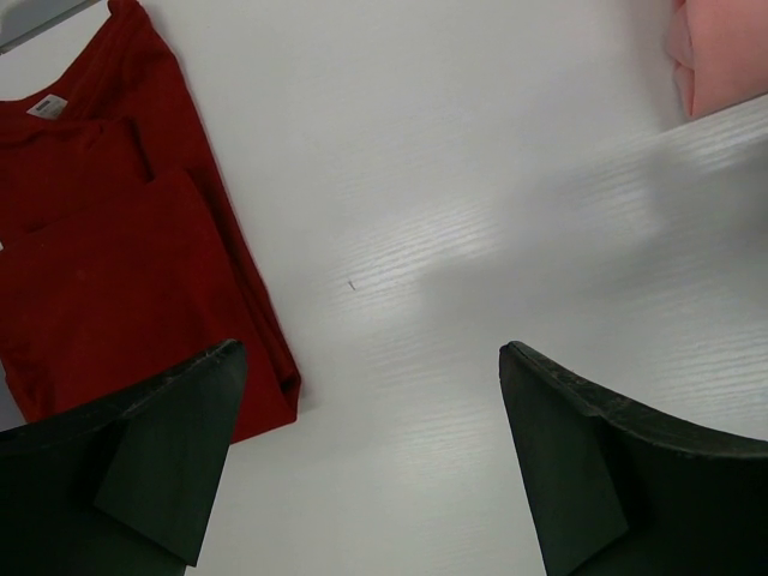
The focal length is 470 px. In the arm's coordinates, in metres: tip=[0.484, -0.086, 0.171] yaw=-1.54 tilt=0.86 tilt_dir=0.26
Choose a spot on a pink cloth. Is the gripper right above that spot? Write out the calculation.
Pink cloth: at (718, 36)
Going straight down, the gripper lands at: (439, 306)
Gap right in the image ≈ 0.134 m
Gap up in the image ≈ 0.129 m
Image right, in the arm's axes = (cos(yaw), sin(yaw)) = (cos(-1.54), sin(-1.54)) = (0.031, -1.000)
Image up, in the arm's axes = (-sin(yaw), cos(yaw)) = (1.000, 0.031)
Move = gap right × image right + gap up × image up = 0.134 × (0.031, -1.000) + 0.129 × (1.000, 0.031) = (0.133, -0.130) m
New position = tip + move = (0.484, -0.086) + (0.133, -0.130) = (0.617, -0.216) m
Distance to move = √(0.133² + (-0.130)²) = 0.186 m
Lined up (within 0.02 m)? 0.186 ≥ 0.02, so no
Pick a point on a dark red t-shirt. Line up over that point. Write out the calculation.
Dark red t-shirt: at (126, 143)
Going straight down, the gripper lands at: (439, 306)
Gap right in the image ≈ -0.211 m
Gap up in the image ≈ 0.111 m
Image right, in the arm's axes = (cos(yaw), sin(yaw)) = (cos(-1.54), sin(-1.54)) = (0.031, -1.000)
Image up, in the arm's axes = (-sin(yaw), cos(yaw)) = (1.000, 0.031)
Move = gap right × image right + gap up × image up = -0.211 × (0.031, -1.000) + 0.111 × (1.000, 0.031) = (0.104, 0.214) m
New position = tip + move = (0.484, -0.086) + (0.104, 0.214) = (0.588, 0.128) m
Distance to move = √(0.104² + 0.214²) = 0.238 m
Lined up to begin with (within 0.02 m)? 0.238 ≥ 0.02, so no
